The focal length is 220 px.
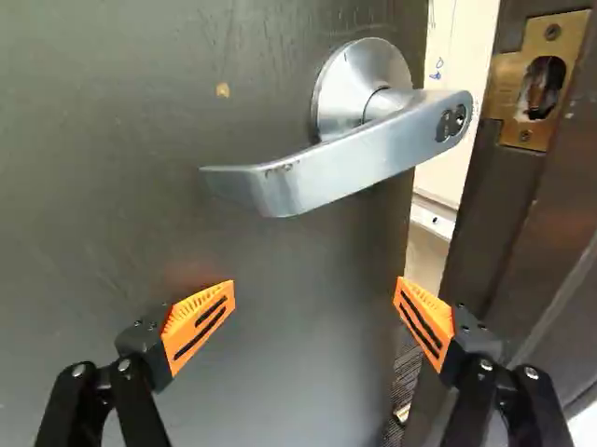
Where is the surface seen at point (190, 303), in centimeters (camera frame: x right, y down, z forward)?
(-7.3, 4.4, 14.0)

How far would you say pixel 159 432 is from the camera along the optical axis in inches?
2.99

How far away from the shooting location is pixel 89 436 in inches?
3.05

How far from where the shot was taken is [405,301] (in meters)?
0.167

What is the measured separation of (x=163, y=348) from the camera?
0.109 metres

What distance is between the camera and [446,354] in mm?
117

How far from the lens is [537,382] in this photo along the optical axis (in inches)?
3.63

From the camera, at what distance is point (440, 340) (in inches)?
4.78

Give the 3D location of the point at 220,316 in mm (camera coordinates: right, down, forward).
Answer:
(-63, 61, 162)

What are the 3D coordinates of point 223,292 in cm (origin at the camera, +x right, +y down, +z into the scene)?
(-6.0, 4.3, 15.9)

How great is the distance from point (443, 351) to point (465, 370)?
14mm

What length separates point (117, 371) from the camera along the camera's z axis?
0.099 m

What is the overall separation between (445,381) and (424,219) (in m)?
0.555

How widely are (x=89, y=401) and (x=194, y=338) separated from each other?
0.055 metres

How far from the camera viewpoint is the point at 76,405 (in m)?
0.081
